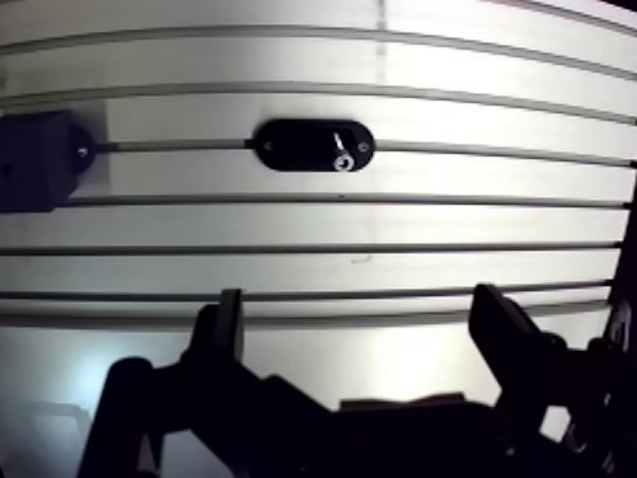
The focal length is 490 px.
(1) Tell me which of the surface at (43, 415) and the black holder near (284, 144) is more distant from the lens.
Solution: the surface at (43, 415)
(2) How far into the scene is the block near (36, 178), counting from the camera? I need it in inches.
Solution: 13.1 inches
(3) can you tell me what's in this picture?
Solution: a gripper's dark fingers reach over a pale slotted surface holding a black rounded plate with a small silver metal piece on it, and a dark purplish block sits at the left.
(4) The table near (284, 229) is how far from the camera? I need it in inches.
Solution: 17.8 inches
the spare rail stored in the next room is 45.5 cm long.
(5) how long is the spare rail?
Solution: 45.5 cm
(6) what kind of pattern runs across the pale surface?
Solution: long parallel grooves
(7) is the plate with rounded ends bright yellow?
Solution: no, it's black
